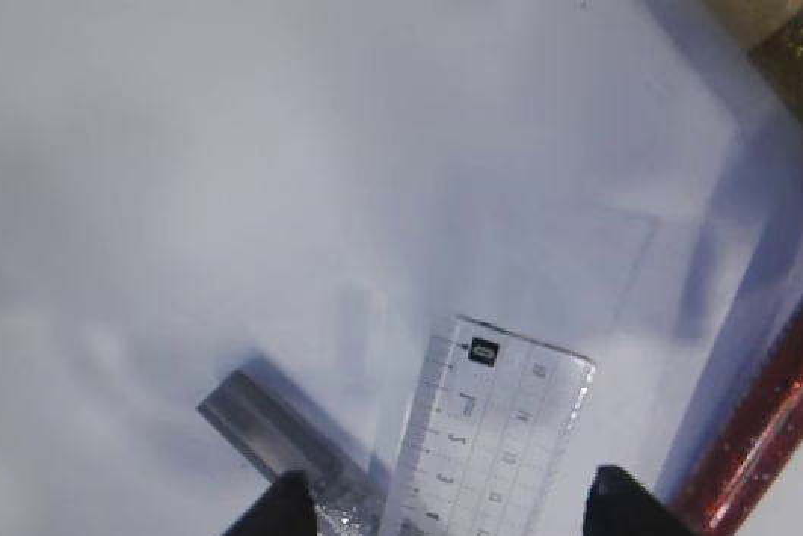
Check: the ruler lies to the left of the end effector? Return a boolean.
False

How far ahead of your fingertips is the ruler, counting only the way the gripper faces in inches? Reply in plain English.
Along where the gripper points, the separation between its tips and the ruler is 1.7 inches.

